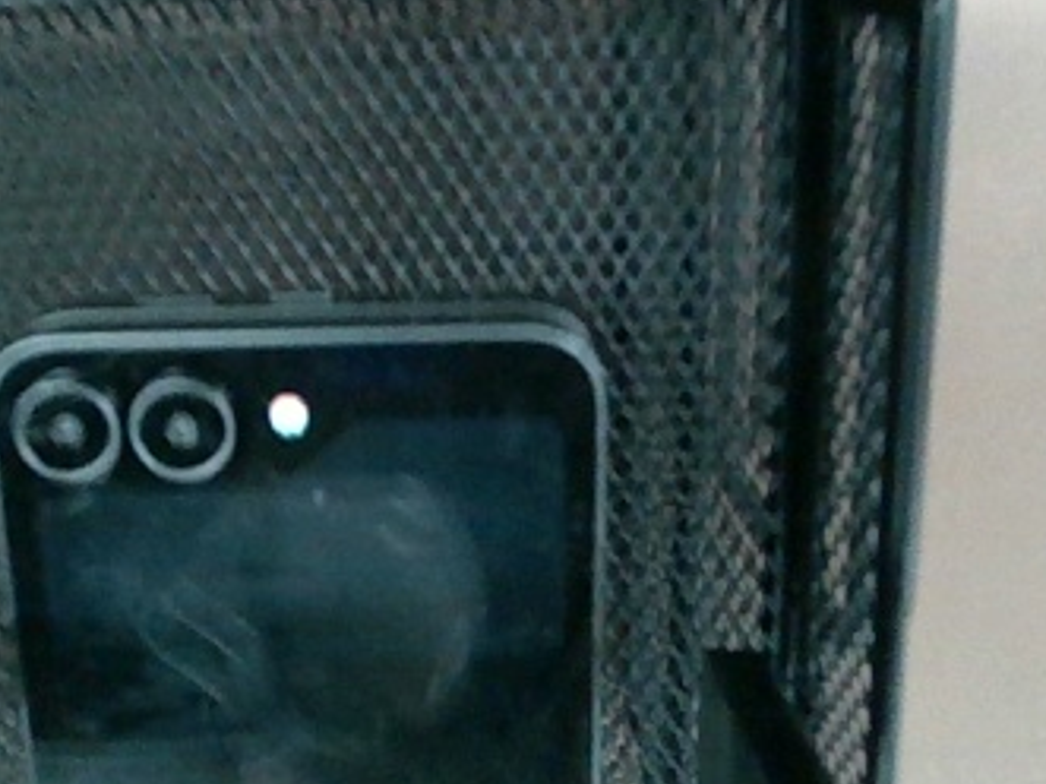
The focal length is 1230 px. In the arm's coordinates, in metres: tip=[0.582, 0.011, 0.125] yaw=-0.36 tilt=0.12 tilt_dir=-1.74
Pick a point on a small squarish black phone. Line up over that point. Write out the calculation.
Small squarish black phone: at (298, 624)
Going straight down, the gripper lands at: (350, 677)
Offset right in the image ≈ -0.005 m
Offset up in the image ≈ 0.016 m
Image right, in the arm's axes = (cos(yaw), sin(yaw)) = (cos(-0.36), sin(-0.36)) = (0.936, -0.352)
Image up, in the arm's axes = (-sin(yaw), cos(yaw)) = (0.352, 0.936)
Move = offset right * image right + offset up * image up = -0.005 * (0.936, -0.352) + 0.016 * (0.352, 0.936) = (0.001, 0.017) m
Goal = tip + move = (0.582, 0.011) + (0.001, 0.017) = (0.583, 0.028) m
Distance to move = sqrt(0.001^2 + 0.017^2) = 0.017 m
Already lined up (within 0.02 m)? 0.017 < 0.02, so yes
